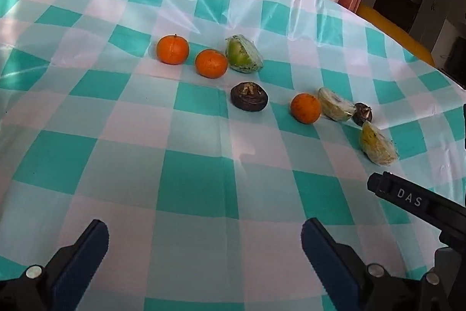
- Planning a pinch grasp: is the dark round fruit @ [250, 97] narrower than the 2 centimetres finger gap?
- Nope
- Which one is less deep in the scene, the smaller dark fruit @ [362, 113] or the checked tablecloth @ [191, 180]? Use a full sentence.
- Between the smaller dark fruit @ [362, 113] and the checked tablecloth, the one closer to the camera is the checked tablecloth.
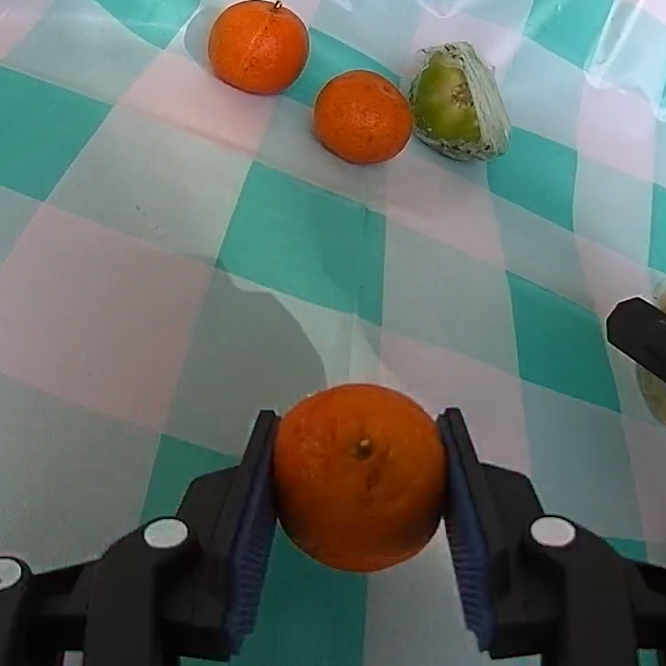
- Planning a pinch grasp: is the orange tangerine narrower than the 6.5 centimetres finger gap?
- Yep
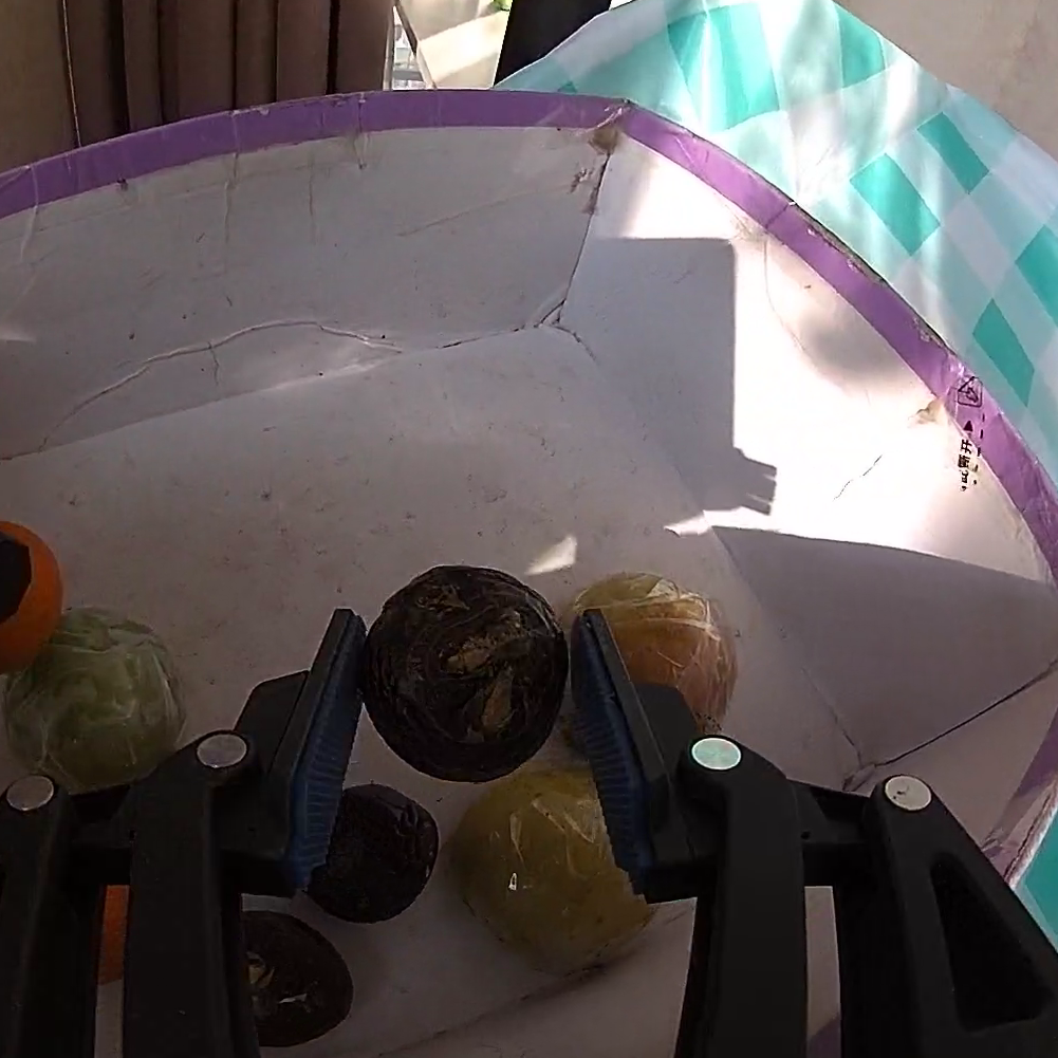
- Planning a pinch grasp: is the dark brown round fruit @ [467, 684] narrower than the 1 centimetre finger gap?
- Nope
